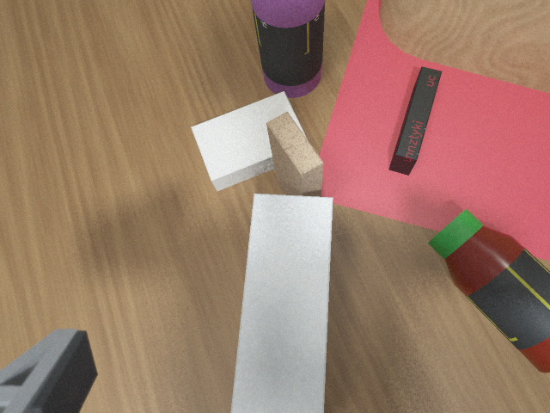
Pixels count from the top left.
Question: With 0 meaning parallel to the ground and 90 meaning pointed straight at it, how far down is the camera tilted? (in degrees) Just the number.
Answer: 70

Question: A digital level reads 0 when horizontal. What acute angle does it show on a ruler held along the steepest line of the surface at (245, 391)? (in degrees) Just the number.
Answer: 0

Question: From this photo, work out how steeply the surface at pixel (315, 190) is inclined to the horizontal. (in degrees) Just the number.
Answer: 90

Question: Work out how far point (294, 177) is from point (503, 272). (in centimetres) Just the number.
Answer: 12.1

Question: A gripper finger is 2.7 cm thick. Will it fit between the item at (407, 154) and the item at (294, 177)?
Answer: yes

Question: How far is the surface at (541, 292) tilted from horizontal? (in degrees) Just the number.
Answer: 3

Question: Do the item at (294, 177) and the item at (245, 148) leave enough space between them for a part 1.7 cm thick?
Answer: no

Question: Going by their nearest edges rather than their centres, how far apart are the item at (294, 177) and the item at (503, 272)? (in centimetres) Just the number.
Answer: 6.8

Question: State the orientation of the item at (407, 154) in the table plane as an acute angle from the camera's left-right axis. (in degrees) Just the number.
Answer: 70

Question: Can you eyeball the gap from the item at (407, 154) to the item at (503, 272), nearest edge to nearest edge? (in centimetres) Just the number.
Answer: 4.1

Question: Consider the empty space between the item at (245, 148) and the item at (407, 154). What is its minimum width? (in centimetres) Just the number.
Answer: 5.6

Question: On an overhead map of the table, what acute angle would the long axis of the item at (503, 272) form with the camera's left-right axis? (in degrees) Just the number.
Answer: 51

